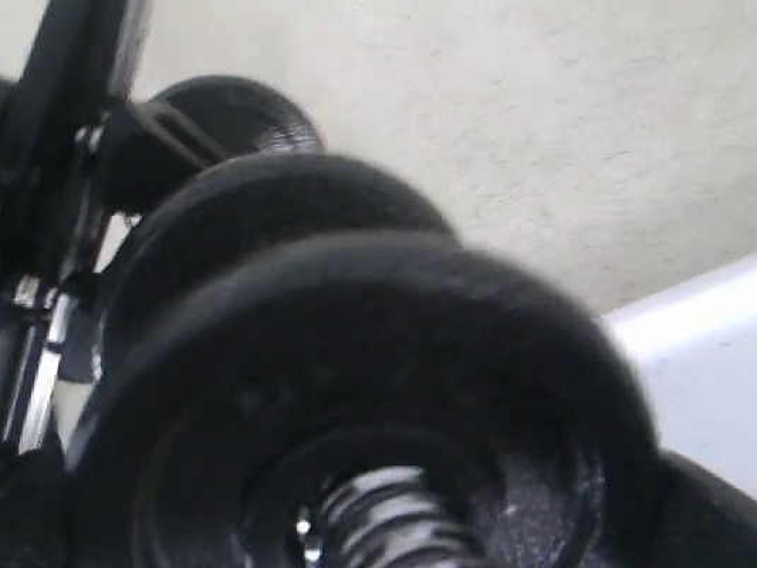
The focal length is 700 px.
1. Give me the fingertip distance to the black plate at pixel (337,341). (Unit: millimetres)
Looks like 39 millimetres.
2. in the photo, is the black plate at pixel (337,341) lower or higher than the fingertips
In the photo, the black plate at pixel (337,341) appears higher than the fingertips.
